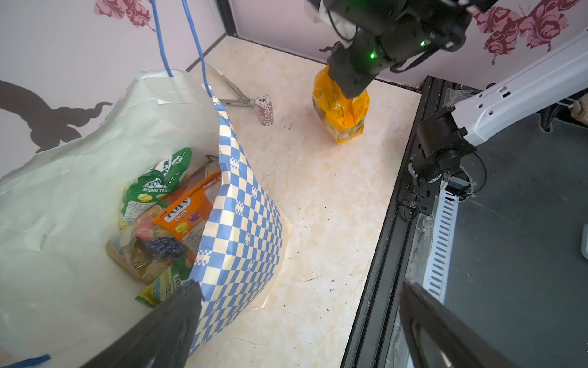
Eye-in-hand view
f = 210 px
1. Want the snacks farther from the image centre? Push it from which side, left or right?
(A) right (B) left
A
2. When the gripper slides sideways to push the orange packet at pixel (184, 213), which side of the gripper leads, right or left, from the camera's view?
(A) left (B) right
A
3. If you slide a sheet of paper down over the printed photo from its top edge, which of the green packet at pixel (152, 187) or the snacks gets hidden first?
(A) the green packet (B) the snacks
A
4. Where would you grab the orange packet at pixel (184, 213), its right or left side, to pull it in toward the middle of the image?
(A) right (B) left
A
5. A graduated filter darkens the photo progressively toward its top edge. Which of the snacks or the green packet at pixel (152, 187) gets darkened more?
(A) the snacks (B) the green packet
B
